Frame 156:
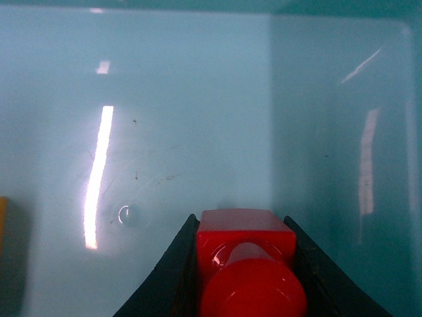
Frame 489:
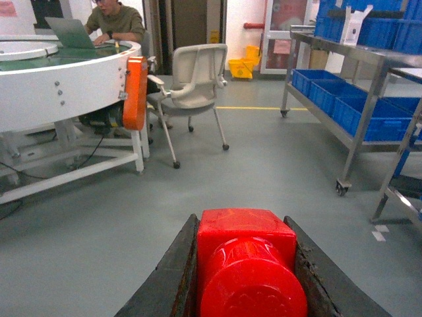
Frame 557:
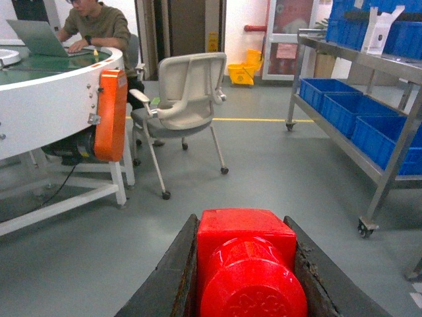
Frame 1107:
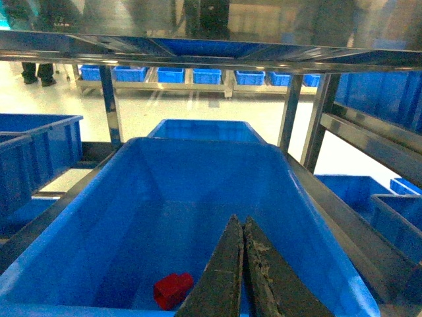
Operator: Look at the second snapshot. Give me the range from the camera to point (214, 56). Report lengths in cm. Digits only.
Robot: 180.5
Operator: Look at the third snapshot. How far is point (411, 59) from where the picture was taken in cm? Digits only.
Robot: 140.0
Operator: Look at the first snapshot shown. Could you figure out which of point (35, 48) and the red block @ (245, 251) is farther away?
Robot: point (35, 48)
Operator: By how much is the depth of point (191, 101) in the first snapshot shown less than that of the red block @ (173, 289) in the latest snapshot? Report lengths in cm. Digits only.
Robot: 24.5
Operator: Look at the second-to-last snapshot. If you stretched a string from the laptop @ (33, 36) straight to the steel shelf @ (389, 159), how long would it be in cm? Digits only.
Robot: 216.0
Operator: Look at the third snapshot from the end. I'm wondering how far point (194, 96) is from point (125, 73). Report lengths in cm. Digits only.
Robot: 53.7
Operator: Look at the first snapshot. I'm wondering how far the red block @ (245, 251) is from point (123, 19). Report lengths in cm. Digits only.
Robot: 12.9
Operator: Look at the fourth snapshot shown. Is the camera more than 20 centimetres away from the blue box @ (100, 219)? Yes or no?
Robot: Yes
